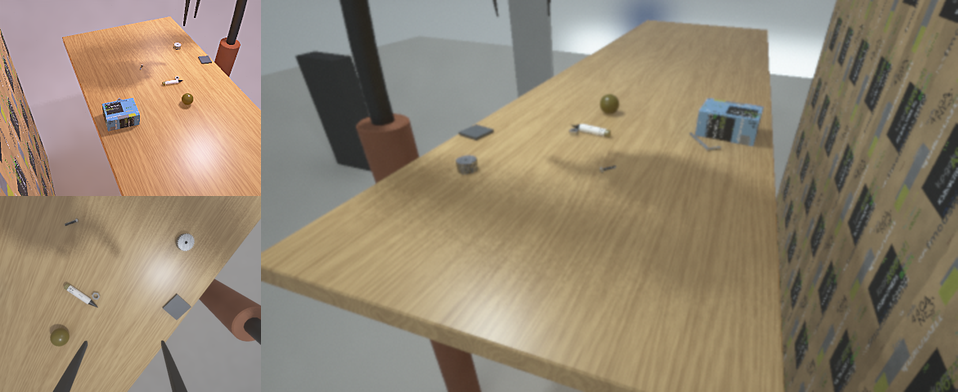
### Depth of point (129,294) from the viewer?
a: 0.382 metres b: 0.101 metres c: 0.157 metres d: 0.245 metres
a

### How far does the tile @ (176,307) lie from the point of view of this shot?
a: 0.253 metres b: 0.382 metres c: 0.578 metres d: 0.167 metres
b

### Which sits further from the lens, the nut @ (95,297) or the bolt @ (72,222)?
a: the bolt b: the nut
b

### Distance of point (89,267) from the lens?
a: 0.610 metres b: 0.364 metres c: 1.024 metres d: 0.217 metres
b

